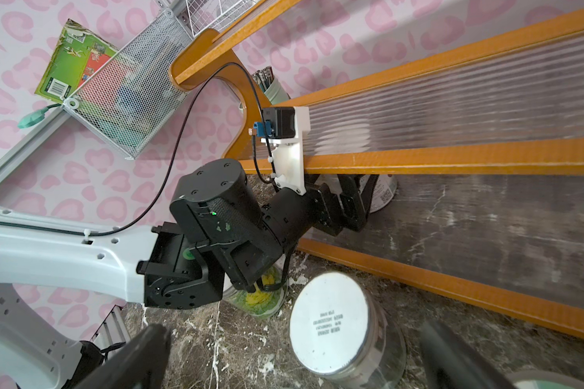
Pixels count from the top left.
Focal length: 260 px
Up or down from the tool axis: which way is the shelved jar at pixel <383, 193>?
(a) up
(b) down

b

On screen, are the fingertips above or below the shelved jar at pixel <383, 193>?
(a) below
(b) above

a

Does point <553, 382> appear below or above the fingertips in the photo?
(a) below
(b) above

a

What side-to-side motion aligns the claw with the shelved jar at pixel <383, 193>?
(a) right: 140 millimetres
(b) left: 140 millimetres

a

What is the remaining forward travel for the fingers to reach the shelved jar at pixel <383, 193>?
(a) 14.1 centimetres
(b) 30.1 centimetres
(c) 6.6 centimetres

b

